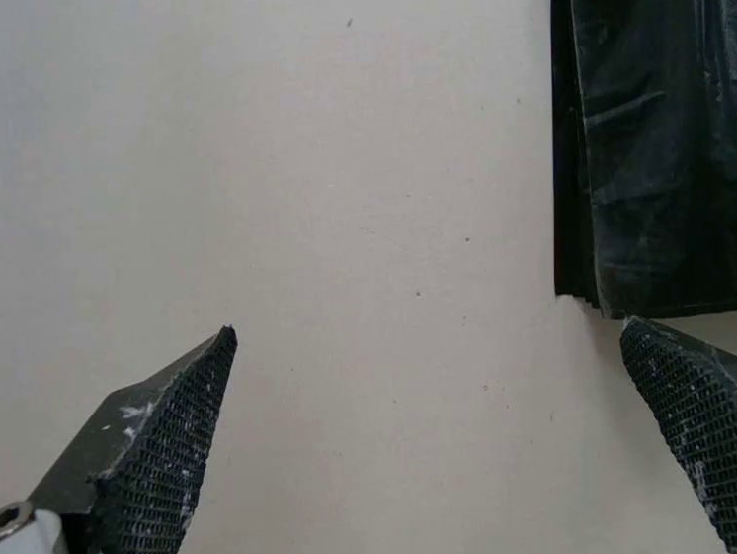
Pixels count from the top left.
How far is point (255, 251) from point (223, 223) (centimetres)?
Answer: 4.5 centimetres.
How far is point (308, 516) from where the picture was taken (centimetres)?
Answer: 61.5 centimetres.
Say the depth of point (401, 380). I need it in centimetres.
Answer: 58.0 centimetres.
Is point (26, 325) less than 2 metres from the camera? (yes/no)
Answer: Yes.
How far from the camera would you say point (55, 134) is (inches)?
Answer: 23.4 inches.
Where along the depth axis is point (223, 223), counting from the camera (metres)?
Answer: 0.583 metres.
